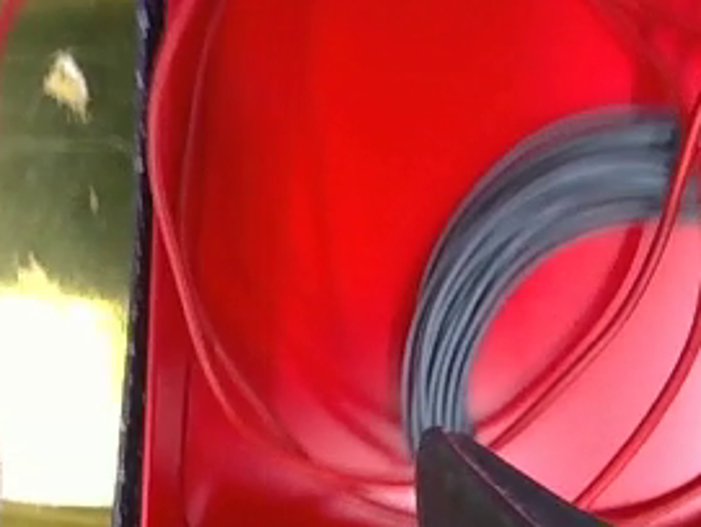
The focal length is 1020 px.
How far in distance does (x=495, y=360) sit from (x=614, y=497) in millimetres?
48

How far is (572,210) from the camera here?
256mm

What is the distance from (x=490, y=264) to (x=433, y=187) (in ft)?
0.080

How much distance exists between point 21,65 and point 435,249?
117 millimetres

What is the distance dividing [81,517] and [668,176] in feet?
0.580

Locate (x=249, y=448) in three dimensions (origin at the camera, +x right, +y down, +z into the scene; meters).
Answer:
(-0.027, 0.050, 0.270)

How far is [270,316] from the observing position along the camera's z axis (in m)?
0.267

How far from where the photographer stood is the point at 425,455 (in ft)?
0.468

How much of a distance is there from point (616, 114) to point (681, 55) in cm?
2.0

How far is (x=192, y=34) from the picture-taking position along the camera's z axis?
0.230 metres

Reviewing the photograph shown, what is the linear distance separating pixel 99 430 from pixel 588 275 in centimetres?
13.4

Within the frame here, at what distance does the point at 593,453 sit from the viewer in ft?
0.879

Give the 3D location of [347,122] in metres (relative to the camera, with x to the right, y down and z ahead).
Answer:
(-0.001, -0.035, 0.261)

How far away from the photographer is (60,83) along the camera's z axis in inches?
10.24

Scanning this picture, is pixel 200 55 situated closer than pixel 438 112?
Yes

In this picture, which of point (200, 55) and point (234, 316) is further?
point (234, 316)

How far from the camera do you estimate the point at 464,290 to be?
0.847ft

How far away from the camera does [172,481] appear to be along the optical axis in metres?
0.250

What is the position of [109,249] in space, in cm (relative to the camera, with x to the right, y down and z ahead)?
(-6.4, -0.4, 26.4)

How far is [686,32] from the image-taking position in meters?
0.256
